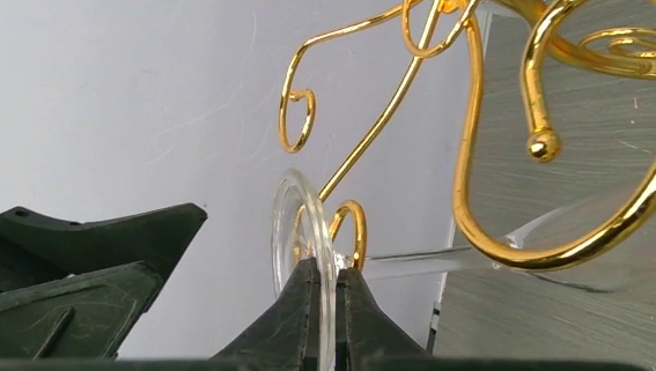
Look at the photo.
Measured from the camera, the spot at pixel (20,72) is 565 millimeters away.
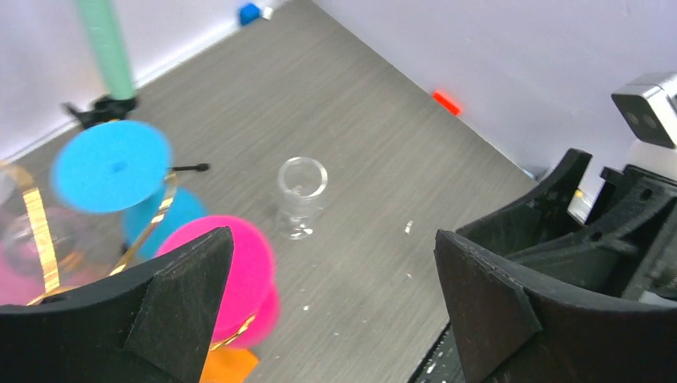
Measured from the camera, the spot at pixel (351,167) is 669 millimeters away.
